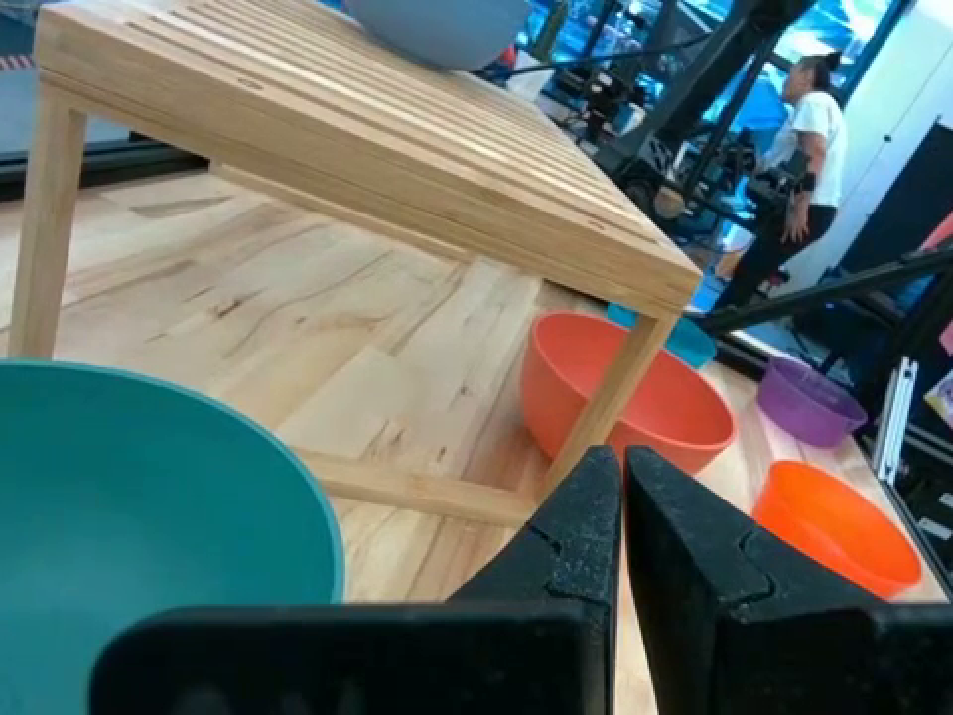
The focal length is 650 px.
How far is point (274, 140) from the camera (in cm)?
22.9
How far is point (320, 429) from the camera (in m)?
0.36
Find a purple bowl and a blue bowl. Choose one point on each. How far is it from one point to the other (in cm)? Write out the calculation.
Purple bowl: pixel (809, 406), depth ≈ 69.4 cm
Blue bowl: pixel (699, 346), depth ≈ 75.5 cm
Difference across the image ≈ 12.5 cm
Depth difference = 75.5 - 69.4 = 6.1 cm
Total distance = √(difference across the image² + depth difference²) = √(12.5² + 6.1²) = 13.9 cm
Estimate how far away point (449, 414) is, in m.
0.44
